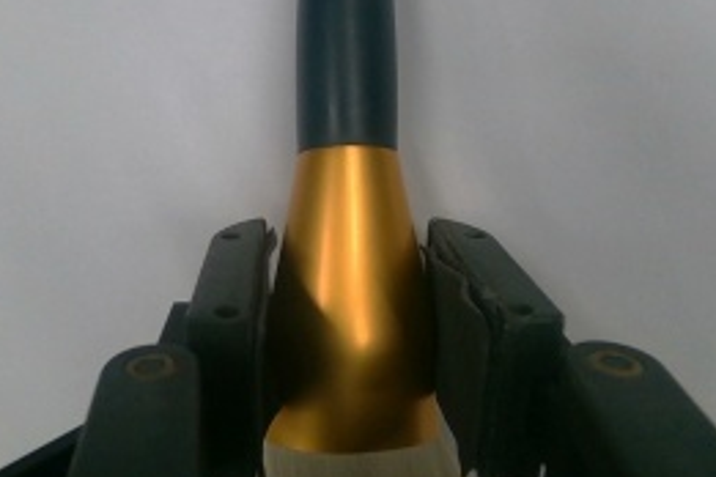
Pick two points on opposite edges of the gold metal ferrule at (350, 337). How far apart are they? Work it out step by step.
Actual span: about 4.2 cm
Opposite edges: (344, 146), (354, 450)
Span in pixels = sqrt((354 - 344)^2 + (450 - 146)^2) = 304 px
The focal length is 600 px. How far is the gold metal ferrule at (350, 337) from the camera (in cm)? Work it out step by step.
Distance from the camera = focal length * actual span / span in pixels = 600 * 4.2 / 304 = 8.3 cm
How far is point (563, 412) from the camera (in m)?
0.07
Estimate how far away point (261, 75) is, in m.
0.12
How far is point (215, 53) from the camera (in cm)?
11.7
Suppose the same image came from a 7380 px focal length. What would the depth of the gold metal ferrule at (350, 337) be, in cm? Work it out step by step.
Distance from the camera = focal length * actual span / span in pixels = 7380 * 4.2 / 304 = 102.0 cm
